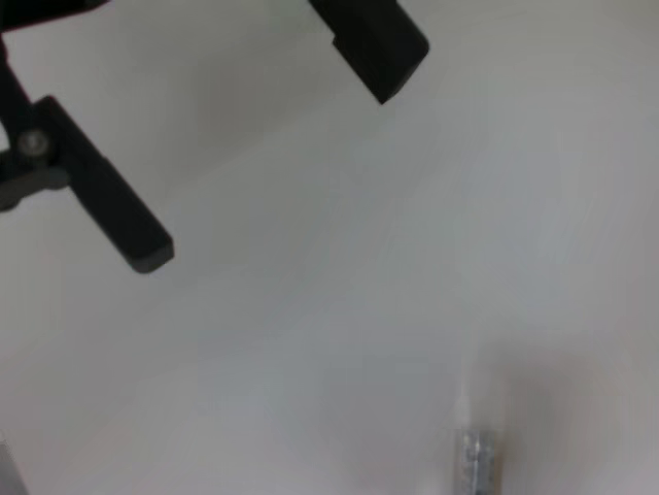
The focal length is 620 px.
> Depth to the surface at (466, 424), please. Answer in cm. A rough figure will do.
20 cm
> I'd like the distance from the camera to the surface at (409, 100). Answer in cm. A rough figure will do.
22 cm
> what is distance of the surface at (345, 233) to the camera
Answer in cm. A rough figure will do.
22 cm
